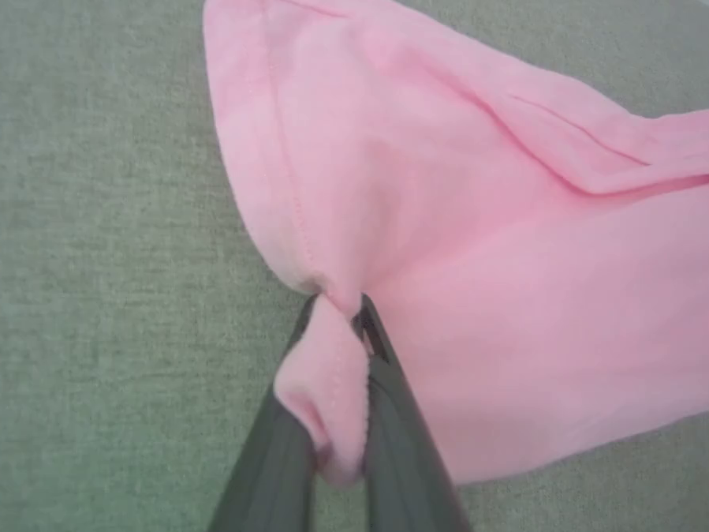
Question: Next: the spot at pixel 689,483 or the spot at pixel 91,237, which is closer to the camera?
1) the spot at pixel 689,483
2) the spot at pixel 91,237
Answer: 2

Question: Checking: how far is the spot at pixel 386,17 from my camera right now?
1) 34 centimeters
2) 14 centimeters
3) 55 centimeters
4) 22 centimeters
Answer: 2

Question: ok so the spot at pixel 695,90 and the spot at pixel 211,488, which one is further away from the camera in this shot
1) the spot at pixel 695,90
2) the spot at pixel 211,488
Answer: 1

